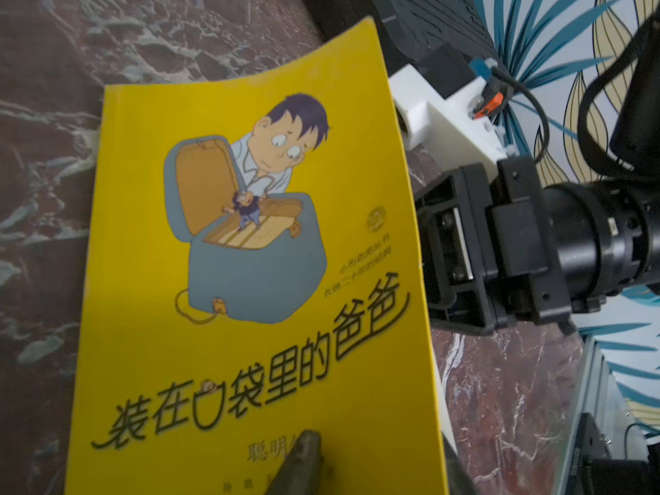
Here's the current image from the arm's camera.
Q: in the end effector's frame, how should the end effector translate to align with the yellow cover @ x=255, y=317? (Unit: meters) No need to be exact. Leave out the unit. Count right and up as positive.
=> -0.04, +0.02
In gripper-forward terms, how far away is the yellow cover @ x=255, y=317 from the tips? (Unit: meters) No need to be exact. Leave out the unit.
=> 0.03
